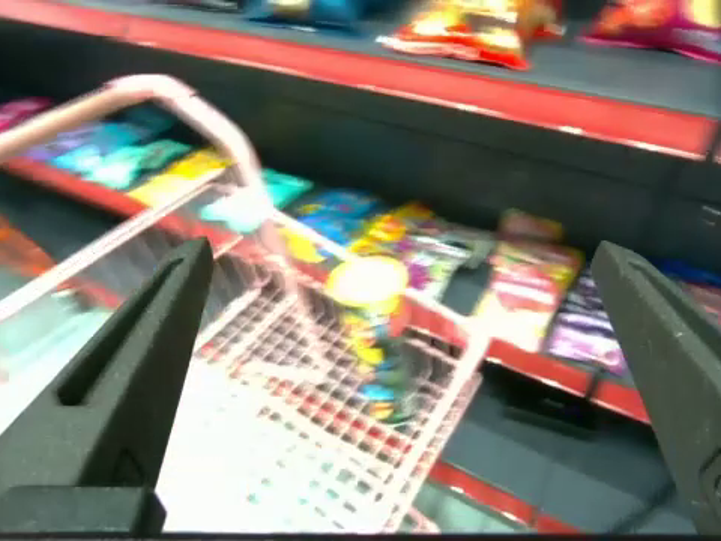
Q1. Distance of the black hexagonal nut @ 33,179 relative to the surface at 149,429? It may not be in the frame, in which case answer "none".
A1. none

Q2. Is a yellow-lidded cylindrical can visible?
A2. Yes

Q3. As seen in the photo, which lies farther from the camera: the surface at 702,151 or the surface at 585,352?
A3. The surface at 585,352

